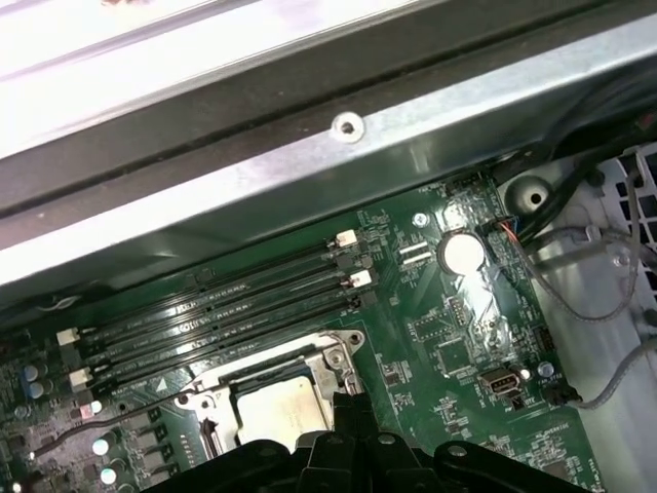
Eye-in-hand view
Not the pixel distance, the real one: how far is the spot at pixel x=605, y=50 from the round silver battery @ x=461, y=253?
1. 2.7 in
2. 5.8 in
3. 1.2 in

2. 5.8 in

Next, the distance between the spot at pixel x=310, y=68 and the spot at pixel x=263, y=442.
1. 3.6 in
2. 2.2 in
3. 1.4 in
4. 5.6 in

1. 3.6 in

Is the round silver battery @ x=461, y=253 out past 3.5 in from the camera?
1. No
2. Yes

2. Yes

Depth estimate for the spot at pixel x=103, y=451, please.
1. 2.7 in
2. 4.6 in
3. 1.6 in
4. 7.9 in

4. 7.9 in

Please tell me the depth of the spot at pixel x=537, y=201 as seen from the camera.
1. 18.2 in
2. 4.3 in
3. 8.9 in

3. 8.9 in

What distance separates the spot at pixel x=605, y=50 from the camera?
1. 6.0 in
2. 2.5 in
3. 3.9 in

2. 2.5 in

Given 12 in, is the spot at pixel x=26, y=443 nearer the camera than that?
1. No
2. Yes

2. Yes

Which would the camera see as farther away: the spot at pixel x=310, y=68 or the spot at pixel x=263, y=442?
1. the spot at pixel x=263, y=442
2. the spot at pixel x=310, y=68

1. the spot at pixel x=263, y=442

